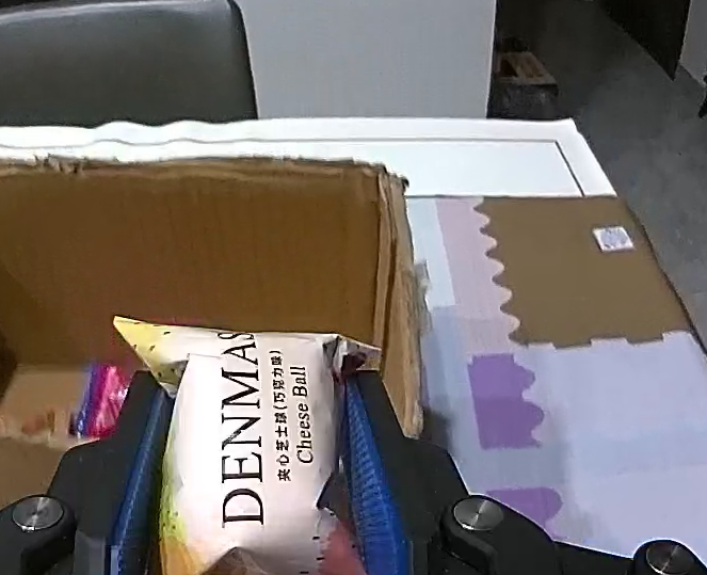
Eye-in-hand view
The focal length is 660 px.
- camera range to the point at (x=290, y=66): 1350 millimetres.
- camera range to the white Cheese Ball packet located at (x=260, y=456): 91 millimetres.
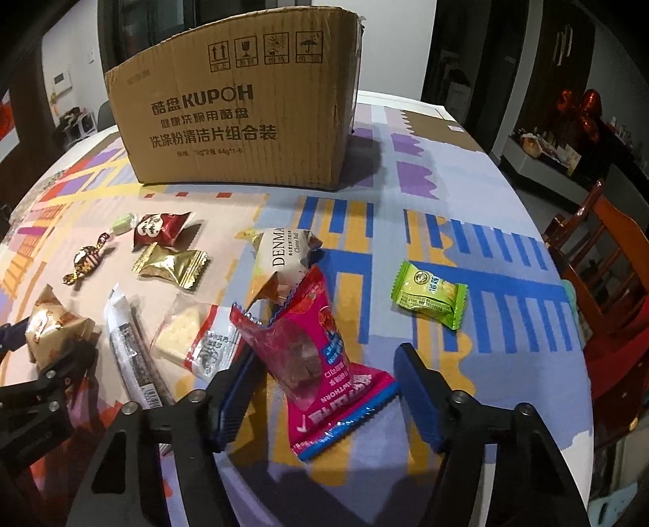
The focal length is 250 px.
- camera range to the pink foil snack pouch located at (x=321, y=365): 97 millimetres.
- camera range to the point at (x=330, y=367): 98 millimetres.
